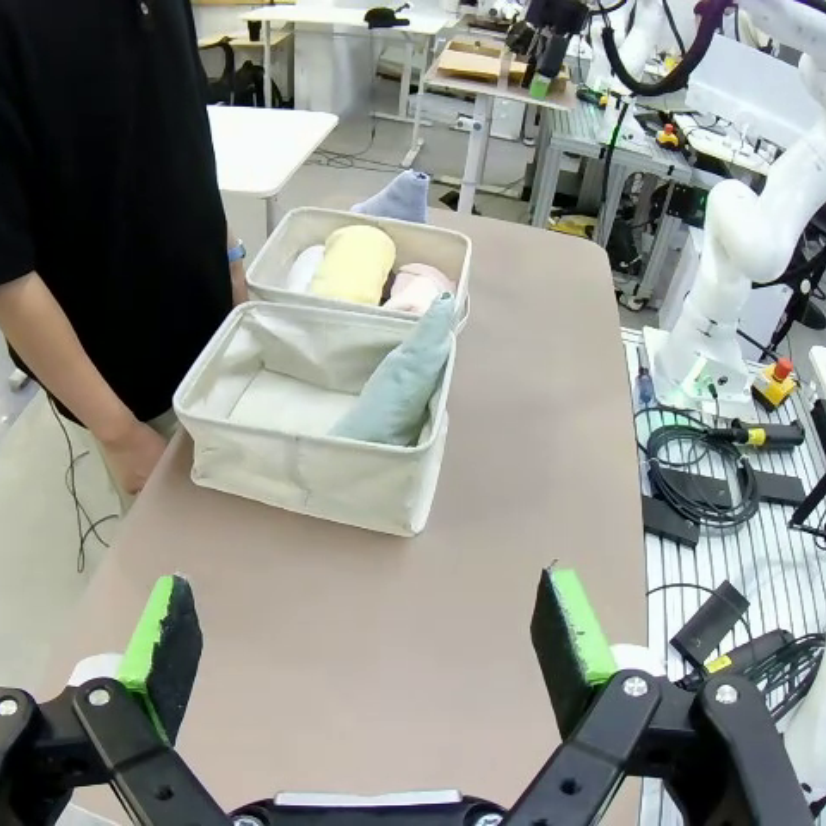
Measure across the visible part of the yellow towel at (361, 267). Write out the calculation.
Physical size ~ 9.4 cm
Endpoints: (325, 254), (388, 277)
Size in pixels = sqrt((388 - 325)**2 + (277 - 254)**2) = 67 px
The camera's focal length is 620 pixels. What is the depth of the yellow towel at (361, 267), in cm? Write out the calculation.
Depth = focal length * physical size / size in pixels = 620 * 9.4 / 67 = 87.0 cm
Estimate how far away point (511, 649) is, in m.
0.590
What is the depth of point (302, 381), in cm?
83.4
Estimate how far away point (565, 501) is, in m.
0.727
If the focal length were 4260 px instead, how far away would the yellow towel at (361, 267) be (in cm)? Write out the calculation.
Depth = focal length * physical size / size in pixels = 4260 * 9.4 / 67 = 597.7 cm
